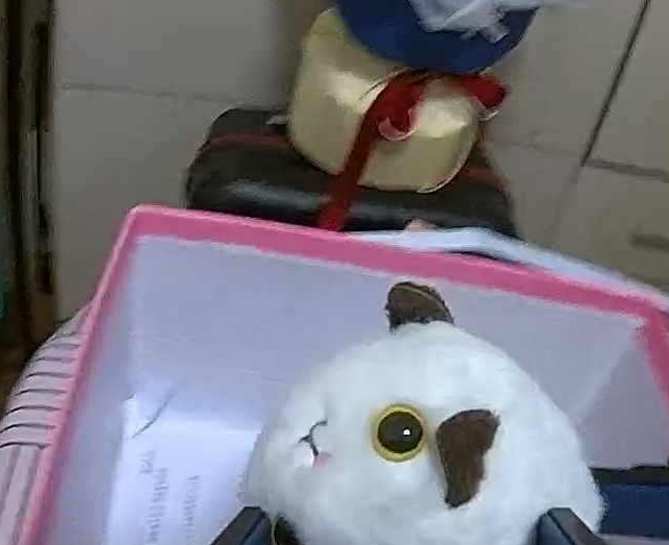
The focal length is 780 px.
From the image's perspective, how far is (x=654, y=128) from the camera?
0.997m

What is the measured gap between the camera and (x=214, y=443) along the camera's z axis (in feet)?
1.058

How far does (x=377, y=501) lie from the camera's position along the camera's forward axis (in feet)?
0.465

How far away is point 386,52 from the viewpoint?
669mm

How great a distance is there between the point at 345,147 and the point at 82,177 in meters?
0.417

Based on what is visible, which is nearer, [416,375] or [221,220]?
[416,375]

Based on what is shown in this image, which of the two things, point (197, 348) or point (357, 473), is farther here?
point (197, 348)

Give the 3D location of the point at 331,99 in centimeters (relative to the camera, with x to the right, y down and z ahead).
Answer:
(-0.5, -16.7, 74.2)

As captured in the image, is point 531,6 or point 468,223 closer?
point 531,6

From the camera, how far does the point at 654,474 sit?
0.553ft

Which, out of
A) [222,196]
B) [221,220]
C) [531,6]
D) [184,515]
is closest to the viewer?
[221,220]

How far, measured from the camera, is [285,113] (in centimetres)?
88.2

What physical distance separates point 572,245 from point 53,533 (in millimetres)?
1031

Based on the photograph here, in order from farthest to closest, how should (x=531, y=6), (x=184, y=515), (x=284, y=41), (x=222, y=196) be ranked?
1. (x=284, y=41)
2. (x=222, y=196)
3. (x=531, y=6)
4. (x=184, y=515)

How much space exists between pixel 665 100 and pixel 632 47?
0.325 feet

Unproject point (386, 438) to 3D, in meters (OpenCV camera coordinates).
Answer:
(0.010, 0.031, 0.146)

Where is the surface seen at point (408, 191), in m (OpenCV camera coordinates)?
(0.075, -0.084, 0.796)

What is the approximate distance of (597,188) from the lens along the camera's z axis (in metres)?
1.053

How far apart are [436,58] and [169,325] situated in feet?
1.490

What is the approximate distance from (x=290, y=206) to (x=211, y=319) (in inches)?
19.44

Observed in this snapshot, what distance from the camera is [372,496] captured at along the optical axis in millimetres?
142

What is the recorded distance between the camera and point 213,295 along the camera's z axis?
290 mm
